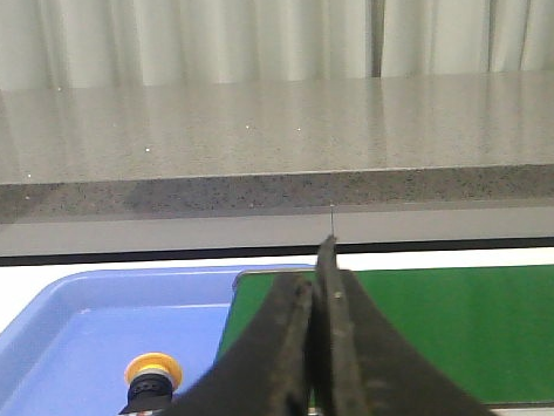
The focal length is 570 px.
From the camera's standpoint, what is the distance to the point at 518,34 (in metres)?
1.111

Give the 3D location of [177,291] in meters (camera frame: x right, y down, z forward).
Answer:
(-0.090, 0.075, 0.536)

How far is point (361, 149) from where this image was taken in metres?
0.664

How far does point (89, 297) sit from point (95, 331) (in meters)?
0.041

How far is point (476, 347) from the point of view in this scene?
0.342m

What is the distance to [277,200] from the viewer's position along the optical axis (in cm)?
60.8

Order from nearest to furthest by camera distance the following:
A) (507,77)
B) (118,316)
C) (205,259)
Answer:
1. (118,316)
2. (205,259)
3. (507,77)

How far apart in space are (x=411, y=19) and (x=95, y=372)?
3.045 feet

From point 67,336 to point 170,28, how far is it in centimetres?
79.5

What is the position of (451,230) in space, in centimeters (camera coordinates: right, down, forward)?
(18.9, 2.4, 61.5)

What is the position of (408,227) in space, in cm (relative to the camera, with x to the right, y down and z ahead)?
(14.2, 2.2, 61.7)

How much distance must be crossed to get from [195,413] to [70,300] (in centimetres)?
50.1

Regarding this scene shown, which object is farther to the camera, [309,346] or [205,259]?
[205,259]

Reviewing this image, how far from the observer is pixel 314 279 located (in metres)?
0.122

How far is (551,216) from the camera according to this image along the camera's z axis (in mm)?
601

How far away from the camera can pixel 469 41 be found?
1.122 metres

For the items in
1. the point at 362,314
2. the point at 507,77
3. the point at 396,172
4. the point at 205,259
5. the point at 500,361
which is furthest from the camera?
the point at 507,77

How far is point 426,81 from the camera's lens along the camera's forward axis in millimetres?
1080

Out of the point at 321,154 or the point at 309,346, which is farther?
the point at 321,154

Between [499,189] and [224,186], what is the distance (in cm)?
28.6

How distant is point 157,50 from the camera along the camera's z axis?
116.3 cm

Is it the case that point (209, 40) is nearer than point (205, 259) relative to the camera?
No

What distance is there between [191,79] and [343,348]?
3.792 feet
